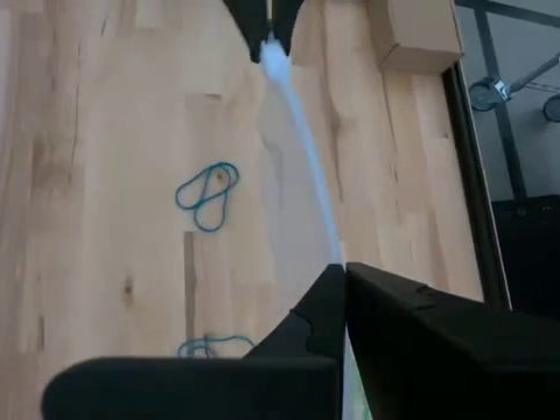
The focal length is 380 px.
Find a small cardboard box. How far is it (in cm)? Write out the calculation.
Pixel: (413, 23)
Edge pixels: (372, 37), (459, 37)
Size in pixels = 459 − 372 = 87 px
Real size ≈ 11.5 cm
Depth = focal length × real size / size in pixels = 380 × 11.5 / 87 = 50.2 cm
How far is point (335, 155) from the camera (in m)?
0.457
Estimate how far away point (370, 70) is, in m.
0.508
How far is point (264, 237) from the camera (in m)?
0.405
